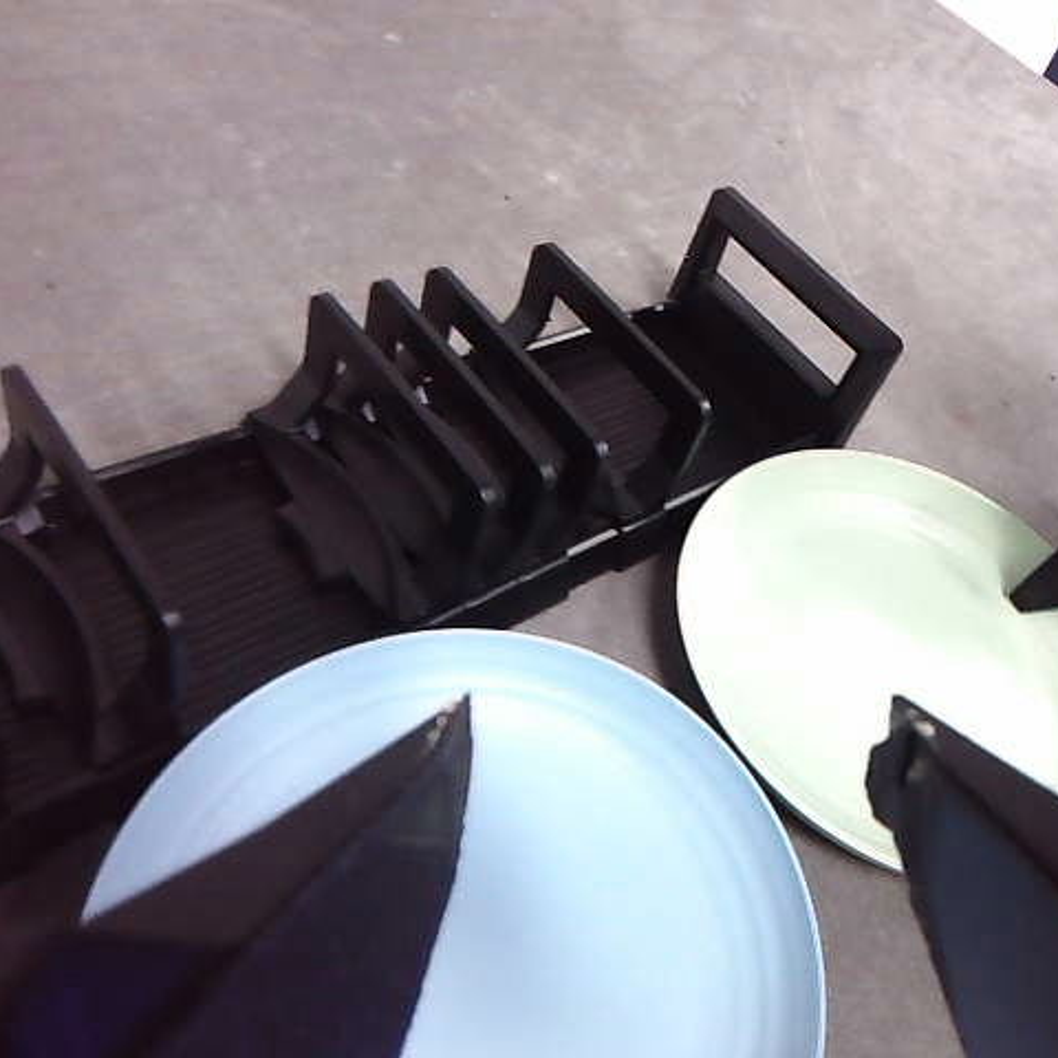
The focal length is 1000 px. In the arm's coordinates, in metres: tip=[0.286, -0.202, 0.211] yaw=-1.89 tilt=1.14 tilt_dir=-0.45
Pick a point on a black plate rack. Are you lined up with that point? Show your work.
Black plate rack: at (468, 441)
Where the gripper would land if it went straight down: below the picture
Offset right in the picture ~ -0.040 m
Offset up in the picture ~ 0.189 m
Picture right, in the arm's axes = (cos(yaw), sin(yaw)) = (cos(-1.89), sin(-1.89)) = (-0.314, -0.949)
Picture up, in the arm's axes = (-sin(yaw), cos(yaw)) = (0.949, -0.314)
Move = offset right * picture right + offset up * picture up = -0.040 * (-0.314, -0.949) + 0.189 * (0.949, -0.314) = (0.192, -0.021) m
Goal = tip + move = (0.286, -0.202) + (0.192, -0.021) = (0.478, -0.223) m
Distance to move = sqrt(0.192**2 + (-0.021)**2) = 0.193 m
Lined up (within 0.02 m)? 0.193 >= 0.02, so no
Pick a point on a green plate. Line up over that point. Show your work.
Green plate: at (884, 596)
Where the gripper would land if it went straight down: below the picture
Offset right in the picture ~ 0.148 m
Offset up in the picture ~ 0.213 m
Picture right, in the arm's axes = (cos(yaw), sin(yaw)) = (cos(-1.89), sin(-1.89)) = (-0.314, -0.949)
Picture up, in the arm's axes = (-sin(yaw), cos(yaw)) = (0.949, -0.314)
Move = offset right * picture right + offset up * picture up = 0.148 * (-0.314, -0.949) + 0.213 * (0.949, -0.314) = (0.156, -0.207) m
Goal = tip + move = (0.286, -0.202) + (0.156, -0.207) = (0.442, -0.409) m
Distance to move = sqrt(0.156**2 + (-0.207)**2) = 0.259 m
Lined up before the move (within 0.02 m)? 0.259 >= 0.02, so no
